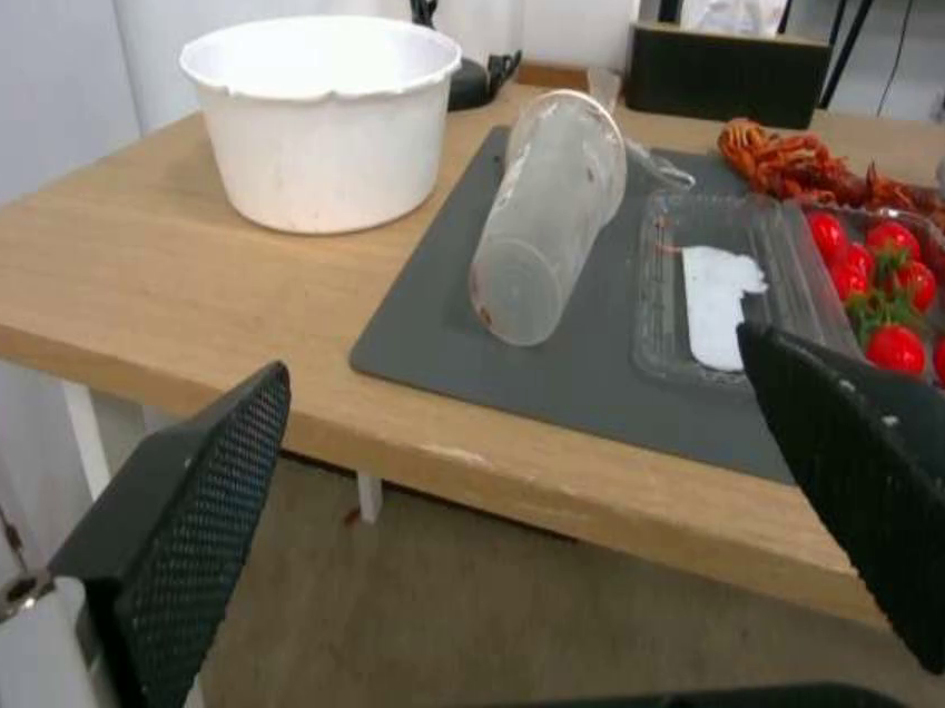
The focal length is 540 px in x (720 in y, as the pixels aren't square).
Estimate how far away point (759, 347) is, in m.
0.11
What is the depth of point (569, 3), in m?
0.74
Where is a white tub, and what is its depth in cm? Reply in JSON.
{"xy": [322, 105], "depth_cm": 36.4}
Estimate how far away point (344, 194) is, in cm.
40.8
